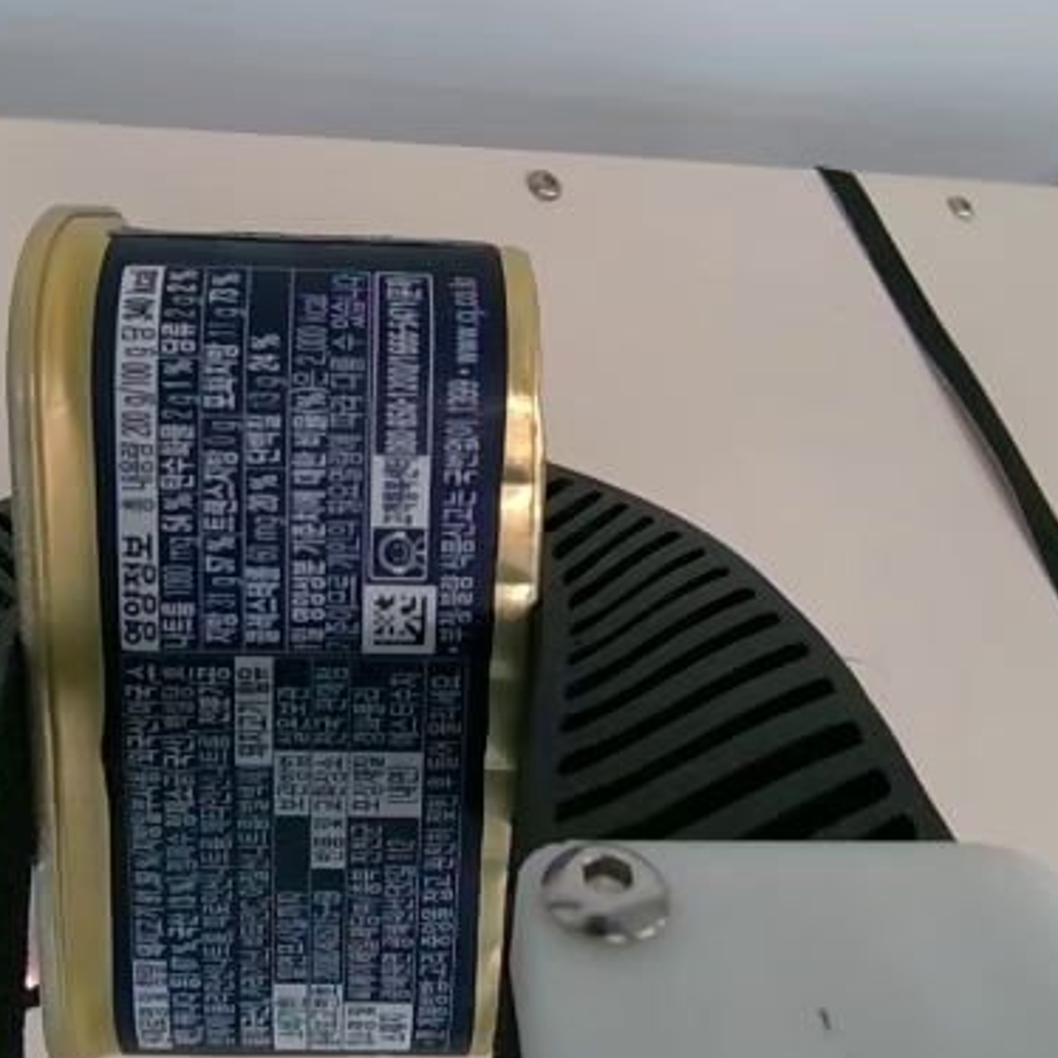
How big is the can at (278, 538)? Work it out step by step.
Physical span ≈ 8.2 cm
Edge pixels: (270, 236), (292, 1050)
Span in pixels = sqrt((292 - 270)^2 + (1050 - 236)^2) = 814 px
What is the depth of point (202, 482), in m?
0.10
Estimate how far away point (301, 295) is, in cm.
9.9
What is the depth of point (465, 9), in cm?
42.7
